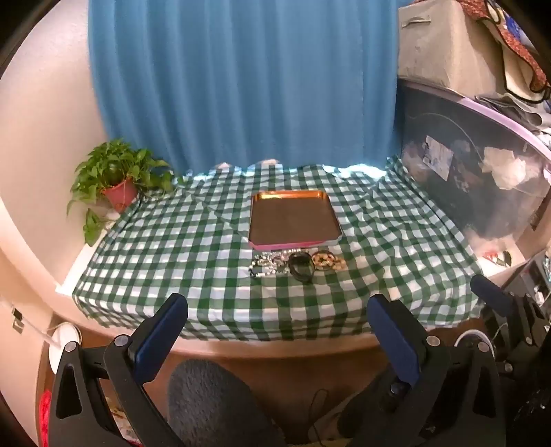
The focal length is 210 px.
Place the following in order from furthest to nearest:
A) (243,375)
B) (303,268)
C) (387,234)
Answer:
1. (243,375)
2. (387,234)
3. (303,268)

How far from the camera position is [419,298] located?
1.317ft

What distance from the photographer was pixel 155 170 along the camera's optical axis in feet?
2.534

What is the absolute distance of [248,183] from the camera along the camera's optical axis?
79.8 centimetres

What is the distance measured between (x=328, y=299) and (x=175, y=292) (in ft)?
1.167

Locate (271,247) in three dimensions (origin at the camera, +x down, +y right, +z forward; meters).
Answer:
(0.037, -0.013, 0.537)

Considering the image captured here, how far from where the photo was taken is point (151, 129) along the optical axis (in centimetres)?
69.4

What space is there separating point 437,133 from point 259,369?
111.3cm

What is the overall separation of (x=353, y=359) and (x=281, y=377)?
0.313 m

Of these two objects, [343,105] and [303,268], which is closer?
[303,268]

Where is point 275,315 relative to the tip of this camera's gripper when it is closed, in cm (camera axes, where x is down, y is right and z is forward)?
(13.4, -0.1, 28.0)

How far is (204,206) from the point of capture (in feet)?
2.290

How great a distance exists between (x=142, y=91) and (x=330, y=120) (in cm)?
76.1

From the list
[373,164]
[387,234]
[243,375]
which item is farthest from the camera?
[373,164]

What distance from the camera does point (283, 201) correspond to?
0.700m

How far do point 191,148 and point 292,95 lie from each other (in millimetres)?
445

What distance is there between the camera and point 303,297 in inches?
17.18

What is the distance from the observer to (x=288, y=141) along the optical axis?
77.0cm

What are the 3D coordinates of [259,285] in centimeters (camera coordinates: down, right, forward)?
(11.9, -3.7, 46.4)

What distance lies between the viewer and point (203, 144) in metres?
0.784

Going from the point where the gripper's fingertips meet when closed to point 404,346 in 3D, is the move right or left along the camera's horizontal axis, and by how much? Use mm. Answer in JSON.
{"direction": "right", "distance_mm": 66}

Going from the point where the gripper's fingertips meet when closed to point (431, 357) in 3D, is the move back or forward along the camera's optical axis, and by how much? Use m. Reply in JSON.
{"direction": "back", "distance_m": 0.065}

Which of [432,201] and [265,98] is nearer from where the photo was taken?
[432,201]

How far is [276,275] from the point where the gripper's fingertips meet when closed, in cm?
35.8

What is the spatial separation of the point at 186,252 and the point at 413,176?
886mm

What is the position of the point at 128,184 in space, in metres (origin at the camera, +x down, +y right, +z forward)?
(-0.183, -0.558, 0.646)

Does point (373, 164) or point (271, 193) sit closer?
point (271, 193)
